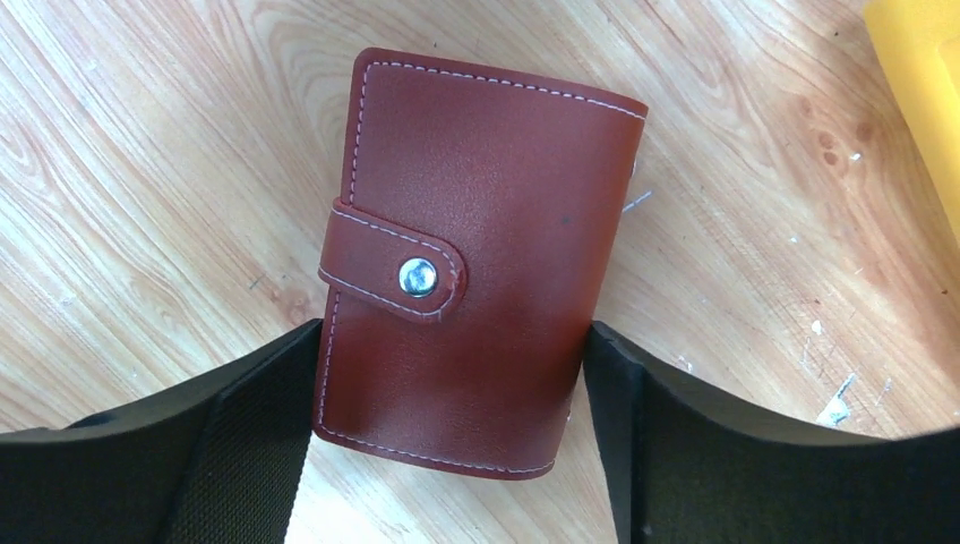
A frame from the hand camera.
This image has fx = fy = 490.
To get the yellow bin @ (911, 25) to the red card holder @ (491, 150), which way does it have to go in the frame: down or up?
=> down
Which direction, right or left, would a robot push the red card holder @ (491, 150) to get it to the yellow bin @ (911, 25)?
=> right
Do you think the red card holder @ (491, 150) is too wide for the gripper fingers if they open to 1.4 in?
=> Yes.
